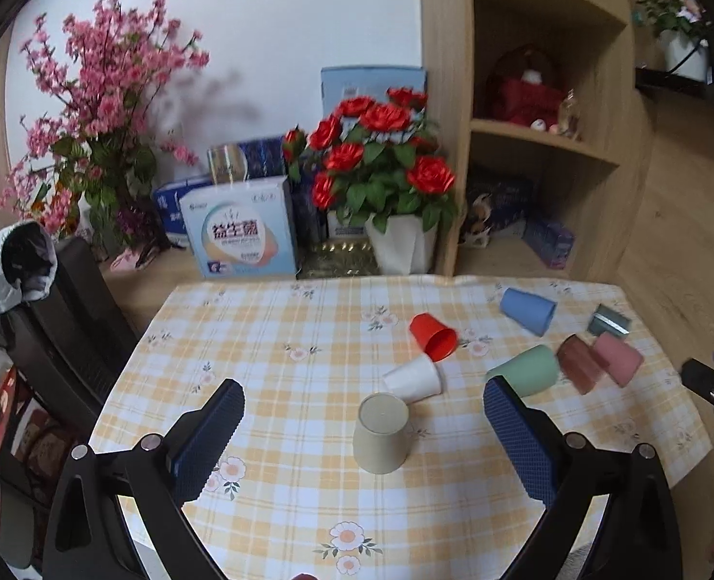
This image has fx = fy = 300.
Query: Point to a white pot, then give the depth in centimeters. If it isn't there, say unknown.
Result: (398, 243), 57.6cm
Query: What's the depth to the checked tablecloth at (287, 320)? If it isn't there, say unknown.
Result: about 54.0cm
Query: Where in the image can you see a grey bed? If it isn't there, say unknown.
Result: unknown
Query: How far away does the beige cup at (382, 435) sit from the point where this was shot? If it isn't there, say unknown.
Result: about 26.0cm
